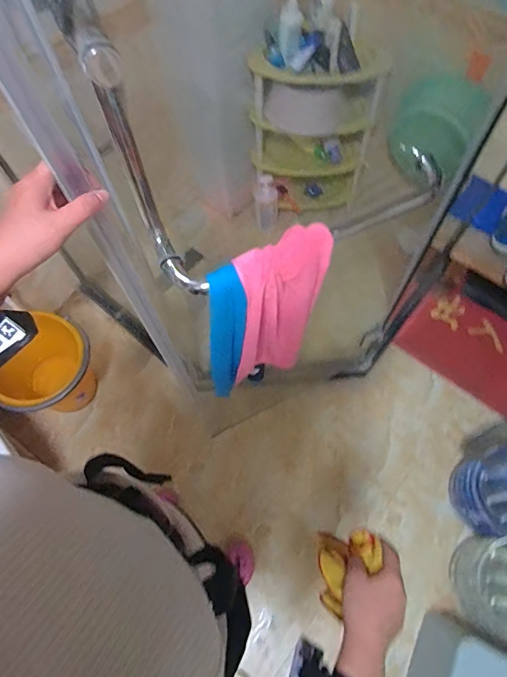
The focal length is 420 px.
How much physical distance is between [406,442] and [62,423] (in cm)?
119.8

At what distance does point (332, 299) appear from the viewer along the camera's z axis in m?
1.643

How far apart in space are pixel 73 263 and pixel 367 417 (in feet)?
4.098

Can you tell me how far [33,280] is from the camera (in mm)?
1530

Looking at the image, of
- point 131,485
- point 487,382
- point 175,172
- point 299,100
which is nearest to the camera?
point 131,485

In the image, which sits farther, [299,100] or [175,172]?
[175,172]

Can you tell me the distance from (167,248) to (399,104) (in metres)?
1.248

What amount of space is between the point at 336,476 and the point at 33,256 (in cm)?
129.6

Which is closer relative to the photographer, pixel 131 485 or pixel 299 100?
pixel 131 485

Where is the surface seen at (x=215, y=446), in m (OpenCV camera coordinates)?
(-0.126, 0.358, 1.427)

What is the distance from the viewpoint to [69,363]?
1284 millimetres

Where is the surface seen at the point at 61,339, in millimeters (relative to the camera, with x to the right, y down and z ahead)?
(-582, 0, 1292)

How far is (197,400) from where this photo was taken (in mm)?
1494

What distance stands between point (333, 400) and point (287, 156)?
963 millimetres

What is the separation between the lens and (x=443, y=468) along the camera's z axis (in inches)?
54.80

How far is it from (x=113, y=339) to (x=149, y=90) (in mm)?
936

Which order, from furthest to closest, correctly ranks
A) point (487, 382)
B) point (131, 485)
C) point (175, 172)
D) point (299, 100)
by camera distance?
point (175, 172) > point (487, 382) > point (299, 100) > point (131, 485)

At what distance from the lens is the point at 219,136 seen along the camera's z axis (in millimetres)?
1676

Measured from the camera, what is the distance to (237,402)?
1.480 m

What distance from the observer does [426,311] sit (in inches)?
66.32

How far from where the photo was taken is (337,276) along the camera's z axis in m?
1.671

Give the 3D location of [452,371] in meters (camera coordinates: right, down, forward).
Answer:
(0.778, 0.126, 1.621)

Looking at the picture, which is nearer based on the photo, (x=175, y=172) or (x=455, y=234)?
(x=455, y=234)
